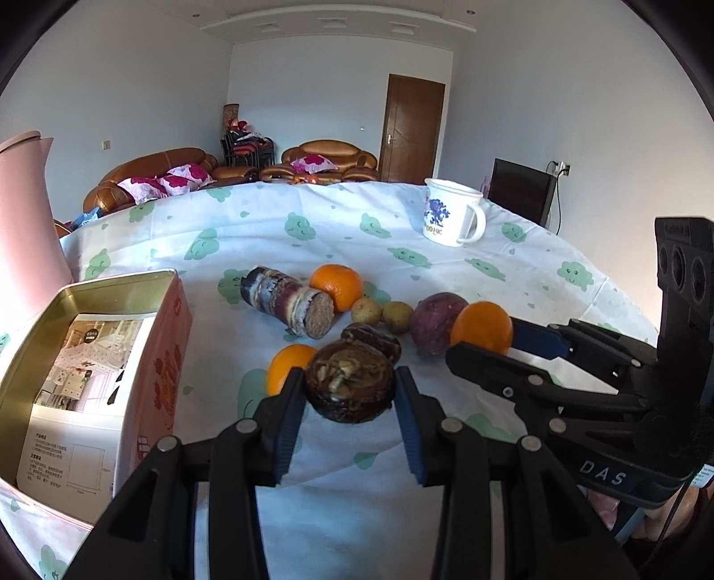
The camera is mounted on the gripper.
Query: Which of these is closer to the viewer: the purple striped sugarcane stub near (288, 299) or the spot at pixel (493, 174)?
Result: the purple striped sugarcane stub near (288, 299)
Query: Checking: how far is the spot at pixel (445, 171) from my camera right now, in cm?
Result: 355.6 cm
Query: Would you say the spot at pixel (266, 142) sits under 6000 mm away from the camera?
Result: yes
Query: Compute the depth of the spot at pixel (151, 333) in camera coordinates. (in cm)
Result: 12.8 cm
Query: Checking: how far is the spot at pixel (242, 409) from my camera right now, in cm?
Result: 14.9 cm
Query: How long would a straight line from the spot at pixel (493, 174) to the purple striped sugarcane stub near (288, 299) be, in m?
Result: 2.100 m
